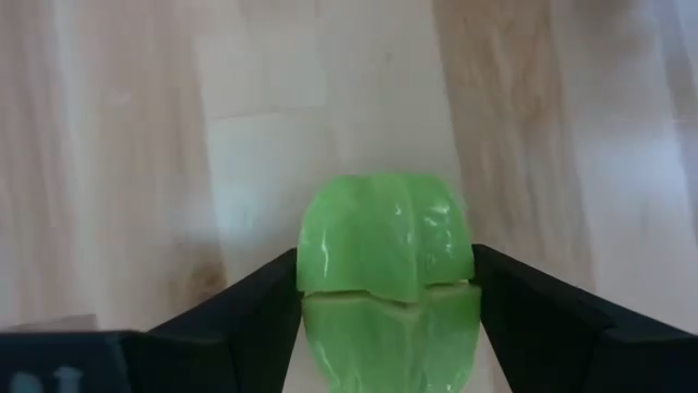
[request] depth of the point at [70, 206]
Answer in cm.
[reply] 11.9 cm.
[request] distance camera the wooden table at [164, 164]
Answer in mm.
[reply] 122 mm.
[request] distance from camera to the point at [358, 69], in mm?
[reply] 129 mm.
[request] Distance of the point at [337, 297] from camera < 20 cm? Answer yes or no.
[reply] Yes.
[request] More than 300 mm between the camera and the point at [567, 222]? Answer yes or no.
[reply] No.
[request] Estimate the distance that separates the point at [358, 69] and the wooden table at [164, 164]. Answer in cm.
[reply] 7.7 cm.
